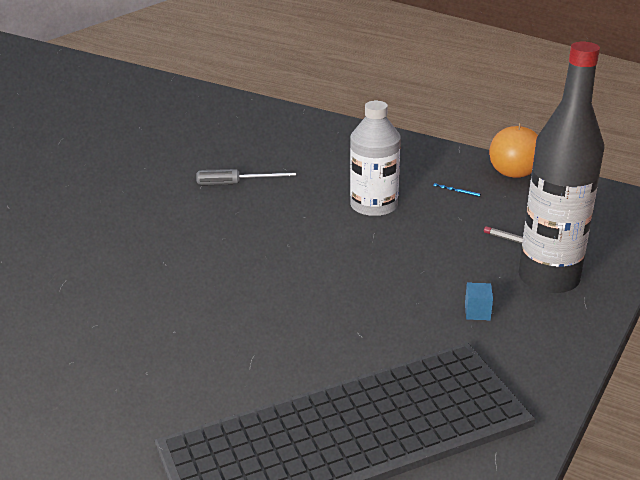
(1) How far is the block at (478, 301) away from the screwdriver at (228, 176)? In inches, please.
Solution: 17.8 inches
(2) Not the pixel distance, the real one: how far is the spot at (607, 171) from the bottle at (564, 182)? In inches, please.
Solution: 73.7 inches
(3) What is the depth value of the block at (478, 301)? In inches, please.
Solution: 40.3 inches
